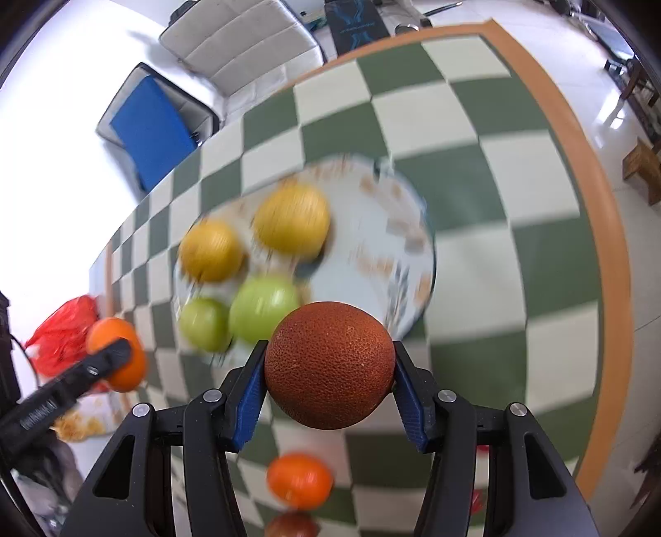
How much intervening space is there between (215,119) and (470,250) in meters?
1.042

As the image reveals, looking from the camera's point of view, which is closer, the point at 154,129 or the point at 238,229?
the point at 238,229

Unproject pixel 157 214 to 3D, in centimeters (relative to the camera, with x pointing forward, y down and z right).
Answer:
(33.9, -10.9, -28.1)

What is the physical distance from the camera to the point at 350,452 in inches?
7.68

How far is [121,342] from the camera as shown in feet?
0.422

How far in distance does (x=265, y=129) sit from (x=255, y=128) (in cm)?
1.8

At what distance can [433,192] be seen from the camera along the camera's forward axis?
176 mm

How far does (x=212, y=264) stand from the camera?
19.7 centimetres

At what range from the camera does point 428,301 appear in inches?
6.65

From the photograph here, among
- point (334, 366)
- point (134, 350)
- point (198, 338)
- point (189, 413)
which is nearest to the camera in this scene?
point (189, 413)

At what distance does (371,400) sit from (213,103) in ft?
3.943

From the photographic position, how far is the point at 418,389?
0.077 meters

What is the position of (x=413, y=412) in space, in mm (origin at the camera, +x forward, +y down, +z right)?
(72, 43, 28)

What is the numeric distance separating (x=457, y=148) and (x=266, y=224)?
0.537 feet

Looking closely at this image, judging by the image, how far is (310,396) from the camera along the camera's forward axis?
85mm

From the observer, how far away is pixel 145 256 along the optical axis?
351 mm

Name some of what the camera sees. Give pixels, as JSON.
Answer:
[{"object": "red bag", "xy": [62, 330]}]

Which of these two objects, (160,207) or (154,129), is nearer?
(160,207)
